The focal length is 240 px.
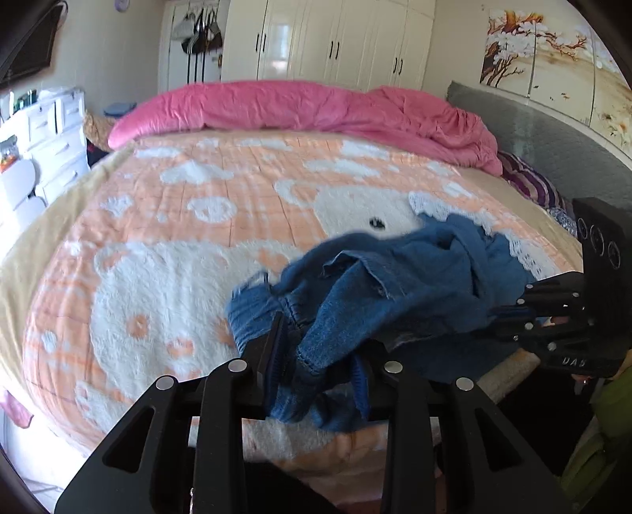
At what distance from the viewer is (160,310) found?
182 millimetres

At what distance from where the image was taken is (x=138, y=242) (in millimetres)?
238

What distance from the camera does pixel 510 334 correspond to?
0.129 metres

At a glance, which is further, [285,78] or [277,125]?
[285,78]

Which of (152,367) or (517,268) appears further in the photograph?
(517,268)

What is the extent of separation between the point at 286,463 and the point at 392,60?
3.326m

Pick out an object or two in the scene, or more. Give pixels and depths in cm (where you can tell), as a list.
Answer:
- pink duvet [296,107]: 76.2 cm
- grey headboard [553,138]
- blue denim pants [395,277]

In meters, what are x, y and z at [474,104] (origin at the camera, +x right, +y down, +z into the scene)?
(1.396, -1.356, 1.428)

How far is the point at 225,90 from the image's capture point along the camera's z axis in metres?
0.673

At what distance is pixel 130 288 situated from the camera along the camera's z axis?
0.189 metres

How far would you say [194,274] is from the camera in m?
0.218

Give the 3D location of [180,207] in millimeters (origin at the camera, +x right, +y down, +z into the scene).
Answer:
(-192, -76, 308)

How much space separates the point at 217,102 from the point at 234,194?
58.2 centimetres

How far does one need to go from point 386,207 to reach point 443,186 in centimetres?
30.2

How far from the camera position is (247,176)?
40.7cm

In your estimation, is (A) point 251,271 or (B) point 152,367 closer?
(B) point 152,367

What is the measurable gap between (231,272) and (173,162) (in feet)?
1.193

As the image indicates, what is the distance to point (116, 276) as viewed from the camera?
7.58 inches
